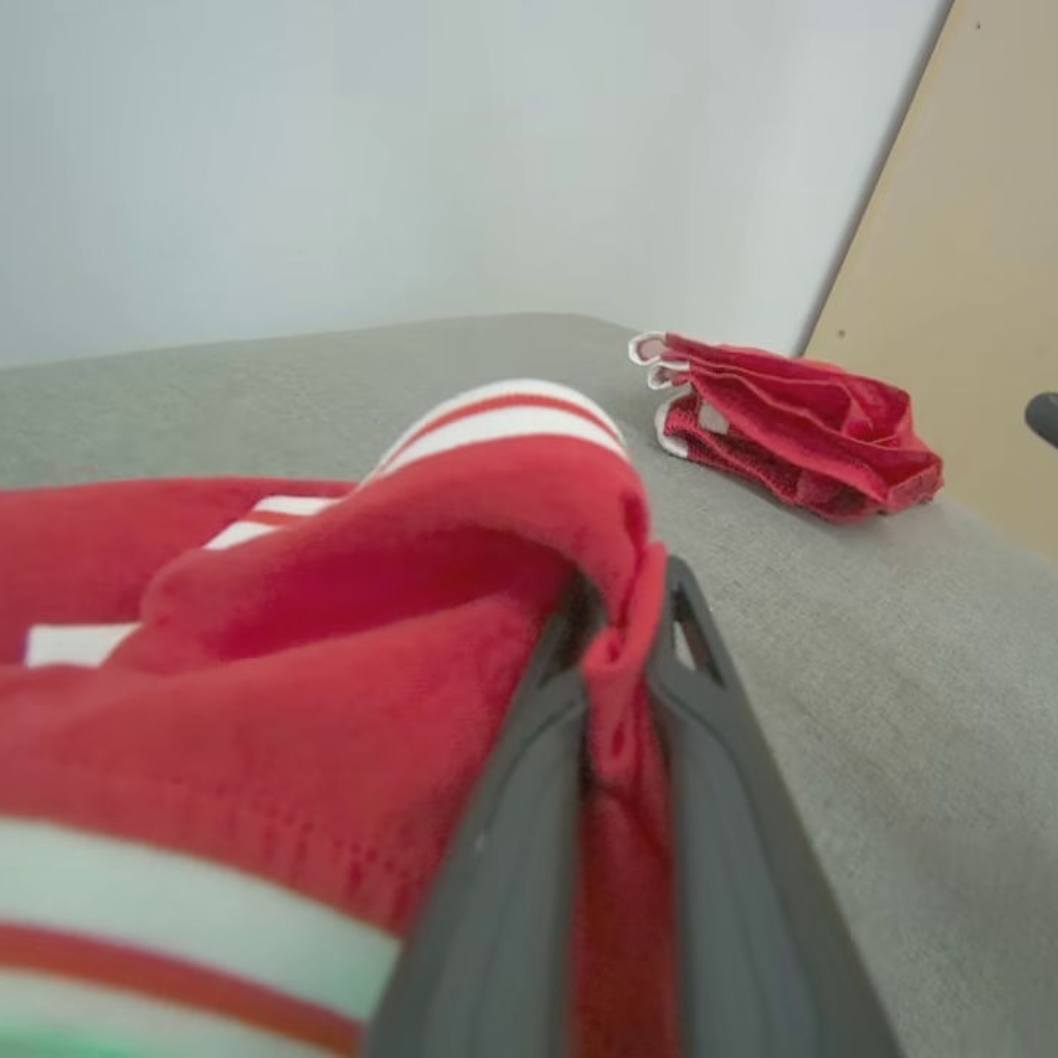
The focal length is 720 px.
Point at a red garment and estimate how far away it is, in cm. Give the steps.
Location: (782, 420)
Edges: (762, 485), (805, 359)
Size in pixels = √((805 − 762)² + (485 − 359)²) = 133 px
True size ≈ 6.1 cm
Distance = focal length × true size ÷ size in pixels = 720 × 6.1 ÷ 133 = 33.0 cm
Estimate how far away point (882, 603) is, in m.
0.294
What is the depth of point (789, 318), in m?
1.198
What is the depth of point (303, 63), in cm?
42.6
